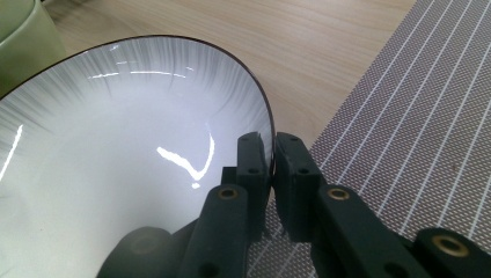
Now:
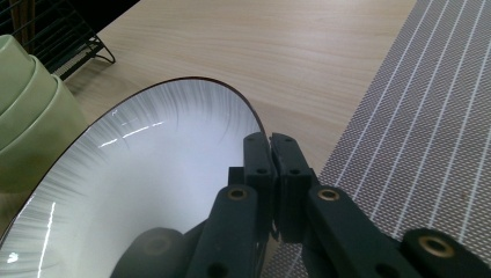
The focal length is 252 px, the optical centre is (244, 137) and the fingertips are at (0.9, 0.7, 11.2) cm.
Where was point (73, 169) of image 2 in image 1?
[40, 100]
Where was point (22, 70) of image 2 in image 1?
out of view
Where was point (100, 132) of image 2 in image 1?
[80, 66]
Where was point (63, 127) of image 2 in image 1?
[38, 51]
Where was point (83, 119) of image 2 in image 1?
[63, 49]
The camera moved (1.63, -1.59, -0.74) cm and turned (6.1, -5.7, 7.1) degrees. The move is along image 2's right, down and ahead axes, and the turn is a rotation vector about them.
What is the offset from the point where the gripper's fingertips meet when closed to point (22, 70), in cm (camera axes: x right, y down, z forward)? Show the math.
Match in image 1: out of view, so can't triangulate
Depth ~ 19.7 cm
Right of the camera ~ -17.5 cm
Down from the camera ~ -5.4 cm
Offset = (right, down, depth) - fingertips = (-17.5, -5.4, 19.7) - (0.9, 0.7, 11.2) = (-18.4, -6.1, 8.5) cm
Is that point where the fingertips would close? no
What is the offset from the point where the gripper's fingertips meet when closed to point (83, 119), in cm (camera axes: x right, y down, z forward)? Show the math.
Match in image 1: (63, 49)
Lens distortion: small, but the parallax is too slight for a reliable depth
Depth ~ 25.8 cm
Right of the camera = (x - centre x) * depth / focal length = (83 - 244) * 25.8 / 252 = -16.5 cm
Down from the camera = (y - centre y) * depth / focal length = (119 - 137) * 25.8 / 252 = -1.8 cm
Offset = (right, down, depth) - fingertips = (-16.5, -1.8, 25.8) - (0.9, 0.7, 11.2) = (-17.4, -2.5, 14.6) cm
Is that point where the fingertips would close? no
